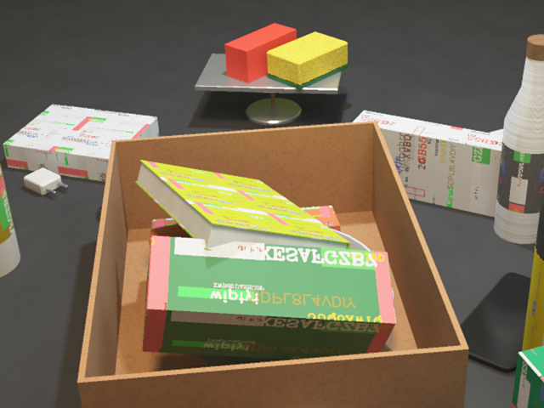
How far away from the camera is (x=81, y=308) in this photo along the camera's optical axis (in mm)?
982

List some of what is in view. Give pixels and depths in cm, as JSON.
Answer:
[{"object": "charger", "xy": [43, 182], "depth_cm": 118.2}]

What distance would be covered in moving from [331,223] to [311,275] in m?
0.179

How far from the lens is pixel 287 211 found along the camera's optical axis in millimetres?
897

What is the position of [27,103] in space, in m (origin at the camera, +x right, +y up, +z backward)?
(-0.373, 0.154, -1.428)

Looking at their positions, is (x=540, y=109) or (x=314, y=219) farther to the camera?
(x=540, y=109)

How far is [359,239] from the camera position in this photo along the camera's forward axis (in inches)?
41.98

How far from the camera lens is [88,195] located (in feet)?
3.880

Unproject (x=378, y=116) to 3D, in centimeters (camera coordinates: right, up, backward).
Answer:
(13.0, 10.7, -113.9)

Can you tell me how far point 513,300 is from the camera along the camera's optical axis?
0.950m

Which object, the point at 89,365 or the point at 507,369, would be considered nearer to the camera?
the point at 89,365

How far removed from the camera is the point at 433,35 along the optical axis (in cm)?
159.8

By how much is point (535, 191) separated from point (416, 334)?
0.766 feet

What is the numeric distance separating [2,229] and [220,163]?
9.88 inches

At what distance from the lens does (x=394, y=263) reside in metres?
0.988

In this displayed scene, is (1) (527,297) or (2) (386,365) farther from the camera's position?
(1) (527,297)

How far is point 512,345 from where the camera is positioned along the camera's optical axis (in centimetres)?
89.1

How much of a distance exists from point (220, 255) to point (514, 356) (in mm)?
305
